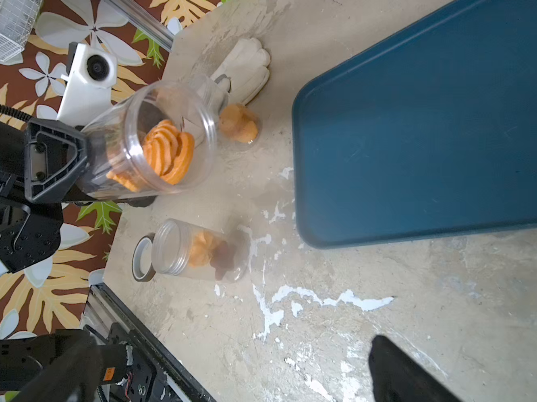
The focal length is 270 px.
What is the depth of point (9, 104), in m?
0.614
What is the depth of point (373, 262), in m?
0.278
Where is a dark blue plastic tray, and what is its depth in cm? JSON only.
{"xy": [457, 132], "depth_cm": 25.2}
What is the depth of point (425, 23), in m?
0.292
